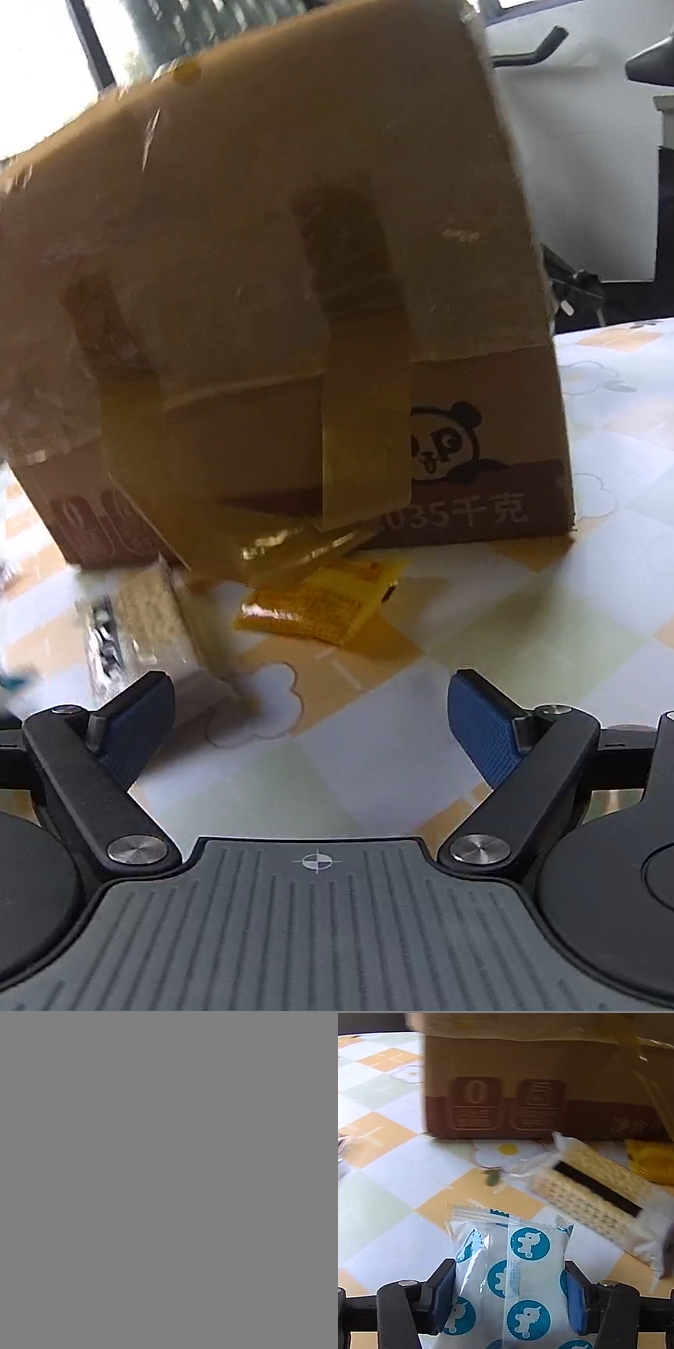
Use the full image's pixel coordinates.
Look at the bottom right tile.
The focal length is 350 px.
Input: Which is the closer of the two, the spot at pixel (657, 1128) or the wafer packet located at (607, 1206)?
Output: The wafer packet located at (607, 1206).
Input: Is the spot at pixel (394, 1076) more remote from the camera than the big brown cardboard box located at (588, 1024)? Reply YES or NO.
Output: YES.
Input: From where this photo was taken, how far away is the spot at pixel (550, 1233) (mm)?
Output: 136 mm.
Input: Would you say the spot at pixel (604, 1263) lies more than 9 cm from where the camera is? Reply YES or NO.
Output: YES.
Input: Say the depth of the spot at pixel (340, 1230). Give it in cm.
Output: 18.3 cm.
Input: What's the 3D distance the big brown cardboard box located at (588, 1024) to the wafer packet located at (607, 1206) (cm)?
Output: 11.2 cm.
